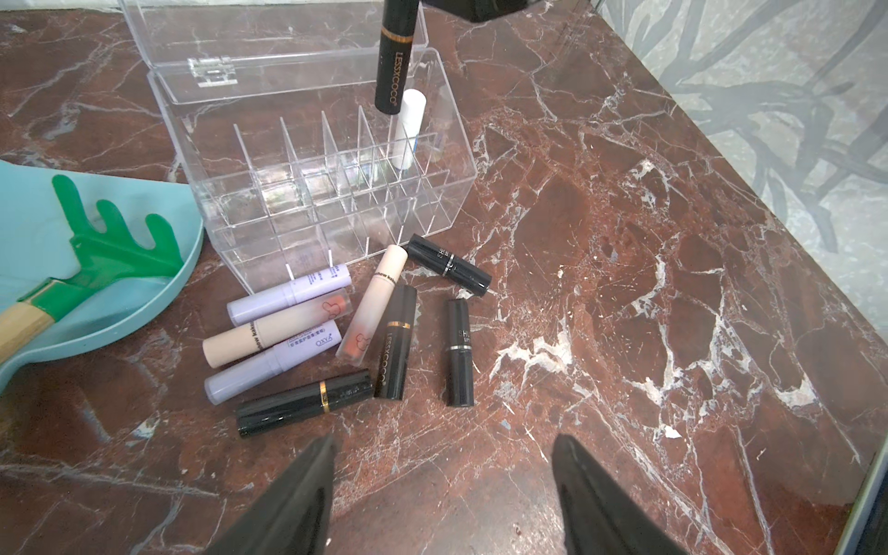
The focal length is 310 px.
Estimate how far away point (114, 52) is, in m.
0.27
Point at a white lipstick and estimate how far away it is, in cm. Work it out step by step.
Location: (408, 130)
Endpoints: (398, 169), (416, 89)
Apparent span = √((416 − 398)² + (169 − 89)²) = 82 px
True span ≈ 7.0 cm
Distance from the camera = focal length × true span / apparent span = 310 × 7.0 / 82 = 26.5 cm
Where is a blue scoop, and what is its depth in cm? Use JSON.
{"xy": [135, 313], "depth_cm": 18.1}
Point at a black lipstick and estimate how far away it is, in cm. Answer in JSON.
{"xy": [394, 52], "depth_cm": 19.4}
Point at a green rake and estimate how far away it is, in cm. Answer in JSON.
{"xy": [109, 250], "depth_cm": 20.2}
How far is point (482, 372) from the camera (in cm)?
25.1
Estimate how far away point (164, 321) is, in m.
0.21
